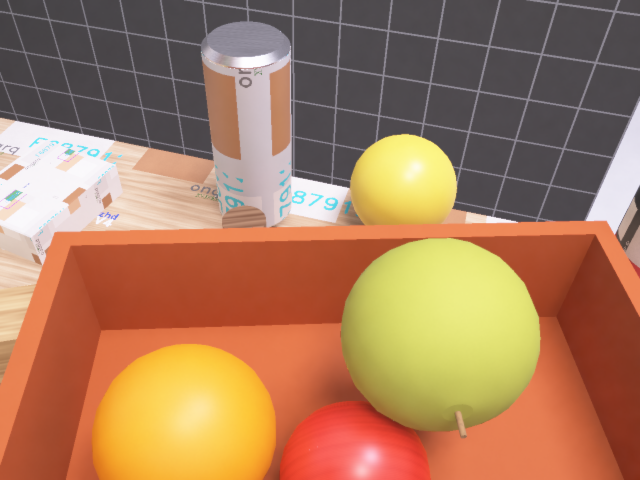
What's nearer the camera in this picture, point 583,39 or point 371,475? point 371,475
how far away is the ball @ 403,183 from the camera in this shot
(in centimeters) 38.9
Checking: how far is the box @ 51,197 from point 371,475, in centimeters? 29.4
